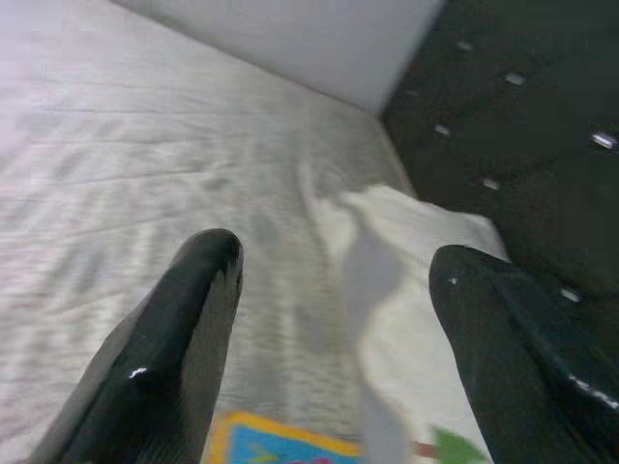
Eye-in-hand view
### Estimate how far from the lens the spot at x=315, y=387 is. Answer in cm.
48.7 centimeters

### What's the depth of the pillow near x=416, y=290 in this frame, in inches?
18.5 inches

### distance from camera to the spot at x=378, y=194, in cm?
68.0 centimeters

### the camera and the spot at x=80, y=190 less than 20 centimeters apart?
no

